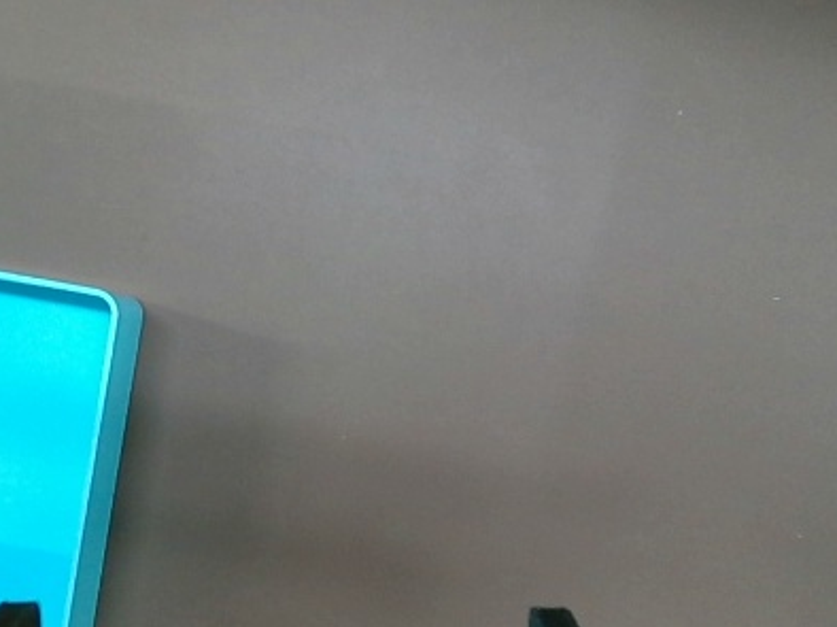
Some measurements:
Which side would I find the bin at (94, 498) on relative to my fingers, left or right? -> Left.
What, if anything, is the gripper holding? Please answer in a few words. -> Nothing at all.
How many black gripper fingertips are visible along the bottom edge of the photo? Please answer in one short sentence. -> There are two black gripper fingertips visible.
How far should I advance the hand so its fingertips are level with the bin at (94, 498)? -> 36.8 centimeters.
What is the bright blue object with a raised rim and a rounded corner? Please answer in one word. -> Tray
